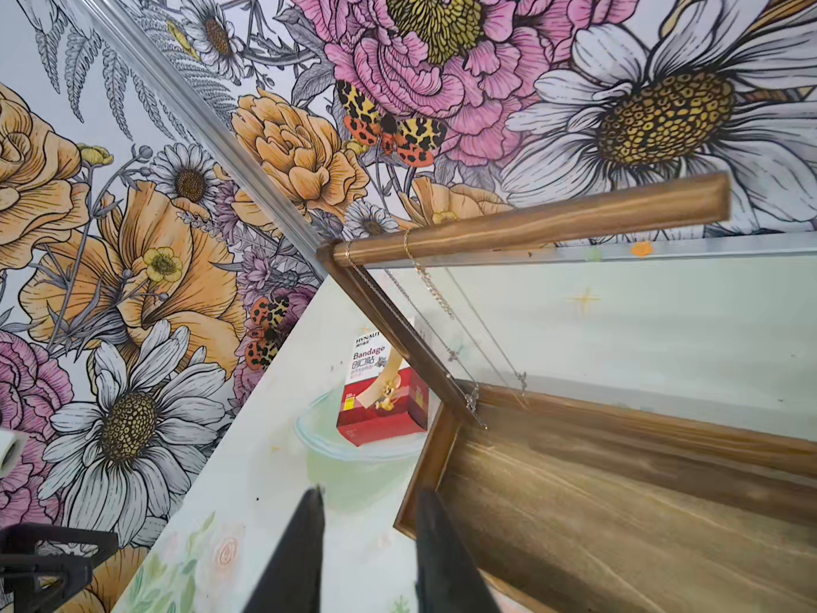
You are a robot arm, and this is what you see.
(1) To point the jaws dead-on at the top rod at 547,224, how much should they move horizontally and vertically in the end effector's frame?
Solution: right by 3.2 inches and up by 1.1 inches
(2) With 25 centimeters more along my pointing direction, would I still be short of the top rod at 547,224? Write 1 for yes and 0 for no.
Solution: 0
